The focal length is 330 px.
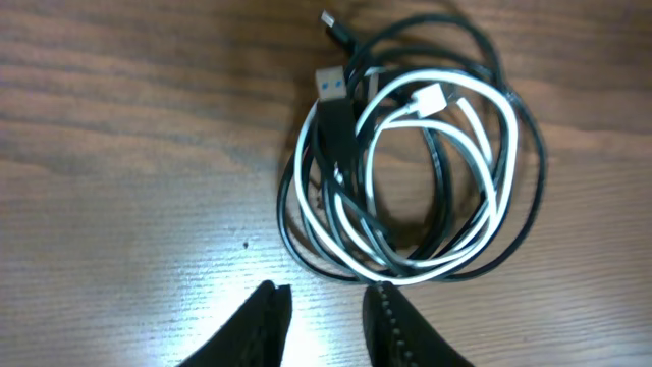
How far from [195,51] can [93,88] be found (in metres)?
0.049

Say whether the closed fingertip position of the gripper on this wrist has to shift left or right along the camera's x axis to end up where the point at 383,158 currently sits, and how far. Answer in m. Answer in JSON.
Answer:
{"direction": "right", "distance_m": 0.032}

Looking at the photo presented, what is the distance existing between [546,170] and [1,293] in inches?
12.30

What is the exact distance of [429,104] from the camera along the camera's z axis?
16.7 centimetres

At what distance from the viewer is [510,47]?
19.5cm

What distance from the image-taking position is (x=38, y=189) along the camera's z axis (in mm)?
154

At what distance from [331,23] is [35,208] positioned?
168mm

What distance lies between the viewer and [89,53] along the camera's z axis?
15.0cm

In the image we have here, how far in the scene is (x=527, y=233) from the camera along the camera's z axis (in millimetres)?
217

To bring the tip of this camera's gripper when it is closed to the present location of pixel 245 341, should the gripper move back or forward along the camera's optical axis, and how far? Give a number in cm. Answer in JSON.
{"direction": "back", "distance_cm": 3.2}

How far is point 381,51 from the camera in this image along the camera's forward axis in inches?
7.04

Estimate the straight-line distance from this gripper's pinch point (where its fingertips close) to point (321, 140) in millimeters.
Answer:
86

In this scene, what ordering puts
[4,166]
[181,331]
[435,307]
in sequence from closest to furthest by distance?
[4,166], [181,331], [435,307]

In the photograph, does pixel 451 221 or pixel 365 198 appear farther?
pixel 451 221

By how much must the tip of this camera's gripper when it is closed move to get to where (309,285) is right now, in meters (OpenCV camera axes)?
(-0.010, 0.026, 0.097)

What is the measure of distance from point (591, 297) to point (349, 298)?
0.189 metres

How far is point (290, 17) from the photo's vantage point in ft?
0.544

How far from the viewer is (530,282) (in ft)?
0.751

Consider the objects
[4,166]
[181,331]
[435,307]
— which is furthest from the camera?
[435,307]

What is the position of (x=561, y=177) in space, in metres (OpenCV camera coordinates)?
(0.156, -0.004, 0.220)

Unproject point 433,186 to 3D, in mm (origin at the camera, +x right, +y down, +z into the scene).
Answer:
(63, 1, 199)

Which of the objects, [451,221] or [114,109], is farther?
[451,221]

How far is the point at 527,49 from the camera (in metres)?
0.198

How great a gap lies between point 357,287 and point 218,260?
3.25 inches

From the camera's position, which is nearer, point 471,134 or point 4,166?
point 4,166

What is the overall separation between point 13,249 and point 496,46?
0.904 ft

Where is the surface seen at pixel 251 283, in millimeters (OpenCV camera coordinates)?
(-43, 56, 185)
